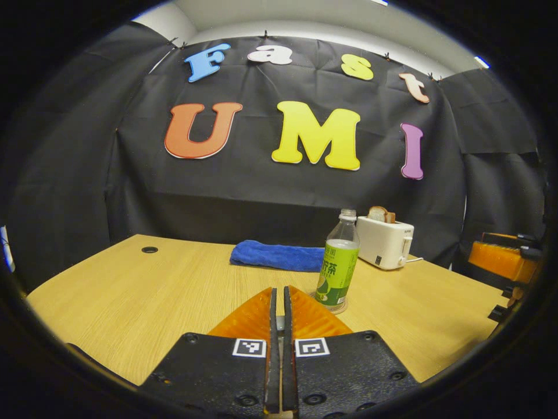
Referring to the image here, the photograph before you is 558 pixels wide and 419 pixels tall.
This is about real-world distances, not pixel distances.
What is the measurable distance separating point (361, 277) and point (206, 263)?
0.399m

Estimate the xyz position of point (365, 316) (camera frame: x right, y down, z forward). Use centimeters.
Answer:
(15.0, 20.8, 24.4)

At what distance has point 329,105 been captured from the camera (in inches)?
24.37

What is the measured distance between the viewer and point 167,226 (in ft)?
1.936

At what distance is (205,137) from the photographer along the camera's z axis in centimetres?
59.5

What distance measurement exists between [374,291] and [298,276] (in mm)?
187

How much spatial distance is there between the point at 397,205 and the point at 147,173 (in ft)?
3.293

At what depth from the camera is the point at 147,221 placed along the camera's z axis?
23.00 inches

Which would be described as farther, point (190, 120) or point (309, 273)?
point (190, 120)

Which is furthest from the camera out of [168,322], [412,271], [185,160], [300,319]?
[185,160]

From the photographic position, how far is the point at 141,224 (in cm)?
58.2

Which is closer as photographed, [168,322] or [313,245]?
[168,322]

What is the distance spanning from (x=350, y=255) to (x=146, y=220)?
700 millimetres

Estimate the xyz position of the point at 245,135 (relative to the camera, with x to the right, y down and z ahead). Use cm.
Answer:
(-11.7, -29.9, 60.4)

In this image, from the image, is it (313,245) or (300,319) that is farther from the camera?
(313,245)

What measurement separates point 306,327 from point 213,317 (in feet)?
0.719

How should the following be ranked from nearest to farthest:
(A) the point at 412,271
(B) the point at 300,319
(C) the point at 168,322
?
(B) the point at 300,319, (C) the point at 168,322, (A) the point at 412,271

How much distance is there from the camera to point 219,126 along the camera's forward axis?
0.601 m

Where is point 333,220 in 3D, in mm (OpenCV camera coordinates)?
(191, 42, 631)

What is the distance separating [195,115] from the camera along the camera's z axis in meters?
0.593

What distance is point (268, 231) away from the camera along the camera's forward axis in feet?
2.018

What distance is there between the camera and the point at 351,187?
633 mm

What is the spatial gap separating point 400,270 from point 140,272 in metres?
0.689
